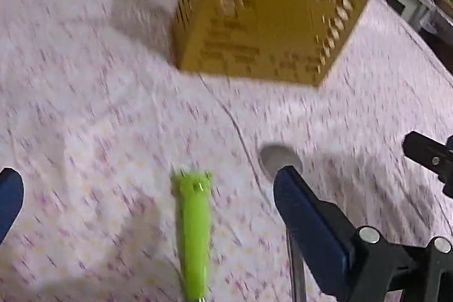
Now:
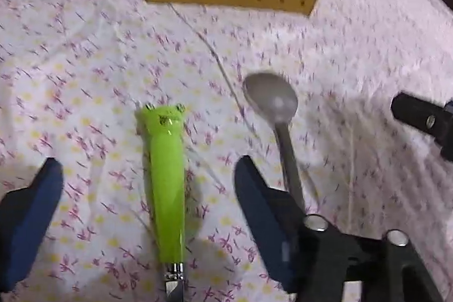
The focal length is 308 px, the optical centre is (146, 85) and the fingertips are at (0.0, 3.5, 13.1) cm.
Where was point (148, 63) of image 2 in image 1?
[181, 133]
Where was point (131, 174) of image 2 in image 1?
[166, 227]
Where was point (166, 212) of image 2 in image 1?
[194, 259]
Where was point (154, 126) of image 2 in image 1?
[186, 188]
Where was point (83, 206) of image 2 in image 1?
[126, 252]
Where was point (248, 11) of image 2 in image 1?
[266, 85]
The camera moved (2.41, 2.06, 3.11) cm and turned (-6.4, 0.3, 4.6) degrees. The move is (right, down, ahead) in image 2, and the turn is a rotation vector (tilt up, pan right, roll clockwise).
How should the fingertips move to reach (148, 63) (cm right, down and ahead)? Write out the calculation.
Same point in image 1: (181, 133)
Lens distortion: small
Corrected for the turn = (181, 133) rotated by (6.4, -0.3, -4.6) degrees = (181, 95)
Parallax in x = 181 - 148 = 33 px
Pixels from centre = 181 - 146 = 35 px
Depth = (focal length * move right - pixels from centre * move ahead) / parallax = (308 * 2.41 - 35 * 3.11) / 33 = (742.28 - 108.85) / 33 = 633.43 / 33 = 19.2 cm
Right of the camera = (x - centre x) * depth / focal length = (148 - 146) * 19.2 / 308 = 0.1 cm
Down from the camera = (y - centre y) * depth / focal length = (63 - 85) * 19.2 / 308 = -1.4 cm
Offset = (right, down, depth) - fingertips = (0.1, -1.4, 19.2) - (0.0, 3.5, 13.1) = (0.1, -4.9, 6.1) cm
If I closed now, would that point be between the fingertips? no
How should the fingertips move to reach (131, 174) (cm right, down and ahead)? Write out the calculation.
Same point in image 1: (166, 227)
Lens distortion: too large to triangulate
Depth ≈ 14.5 cm
Right of the camera = (x - centre x) * depth / focal length = (131 - 146) * 14.5 / 308 = -0.7 cm
Down from the camera = (y - centre y) * depth / focal length = (174 - 85) * 14.5 / 308 = 4.2 cm
Offset = (right, down, depth) - fingertips = (-0.7, 4.2, 14.5) - (0.0, 3.5, 13.1) = (-0.7, 0.7, 1.4) cm
If I closed now, would that point be between the fingertips? maybe
